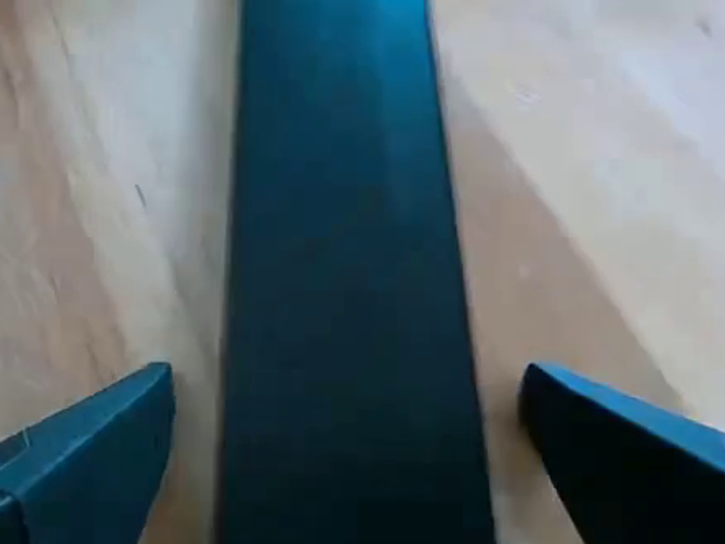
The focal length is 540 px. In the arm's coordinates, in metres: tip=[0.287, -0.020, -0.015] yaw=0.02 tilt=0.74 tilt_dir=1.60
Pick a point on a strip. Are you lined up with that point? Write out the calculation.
Strip: at (345, 297)
Going straight down, the gripper lands at: (358, 389)
Error right in the image: about -0.003 m
Error up in the image: about 0.019 m
Image right, in the arm's axes = (cos(yaw), sin(yaw)) = (cos(0.02), sin(0.02)) = (1.000, 0.020)
Image up, in the arm's axes = (-sin(yaw), cos(yaw)) = (-0.020, 1.000)
Move = error right * image right + error up * image up = -0.003 * (1.000, 0.020) + 0.019 * (-0.020, 1.000) = (-0.003, 0.019) m
New position = tip + move = (0.287, -0.020) + (-0.003, 0.019) = (0.284, -0.001) m
Length of the move = sqrt((-0.003)^2 + 0.019^2) = 0.019 m
Lined up (within 0.02 m)? 0.019 < 0.02, so yes
